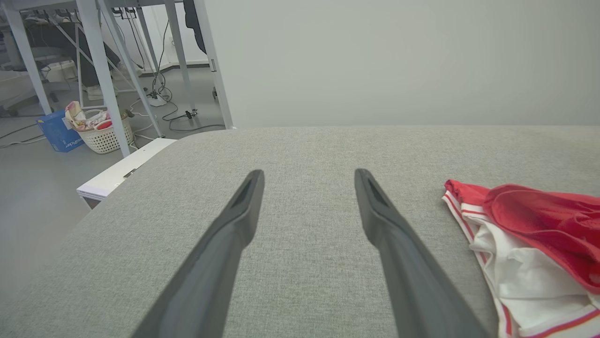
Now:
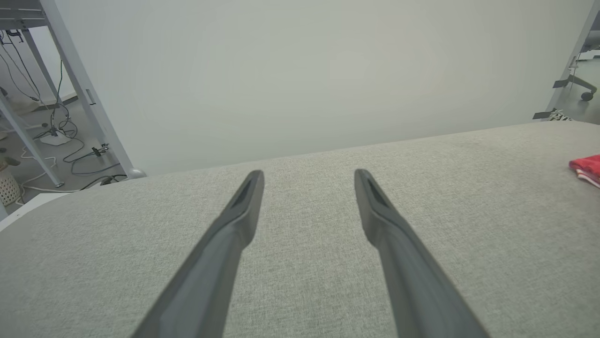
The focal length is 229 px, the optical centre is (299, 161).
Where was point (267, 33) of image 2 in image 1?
[360, 21]
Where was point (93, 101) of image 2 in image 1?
[214, 69]
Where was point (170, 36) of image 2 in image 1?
[281, 21]
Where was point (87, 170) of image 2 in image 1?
[181, 128]
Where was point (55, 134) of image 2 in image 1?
[155, 97]
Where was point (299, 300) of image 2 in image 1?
hidden
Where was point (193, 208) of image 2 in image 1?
[302, 146]
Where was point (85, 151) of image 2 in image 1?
[179, 113]
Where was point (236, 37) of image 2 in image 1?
[334, 23]
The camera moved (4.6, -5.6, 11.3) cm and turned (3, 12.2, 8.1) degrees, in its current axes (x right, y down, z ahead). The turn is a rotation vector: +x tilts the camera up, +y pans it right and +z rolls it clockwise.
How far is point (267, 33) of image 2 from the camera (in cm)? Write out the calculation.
Match in image 1: (360, 21)
Lens distortion: small
Without the rotation = (360, 21) rotated by (-3, -12.2, -8.1) degrees = (291, 37)
Parallax in x = 291 - 267 = 24 px
Pixels from centre = 291 - 299 = -8 px
Depth = (focal length * move right - pixels from centre * move ahead) / parallax = (229 * 4.6 - (-8) * 11.3) / 24 = (1053.4 - (-90.4)) / 24 = 1143.8 / 24 = 47.7 cm
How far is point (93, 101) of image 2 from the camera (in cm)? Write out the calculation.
Match in image 1: (214, 69)
Lens distortion: too large to triangulate
Depth by eye ≈ 50.0 cm
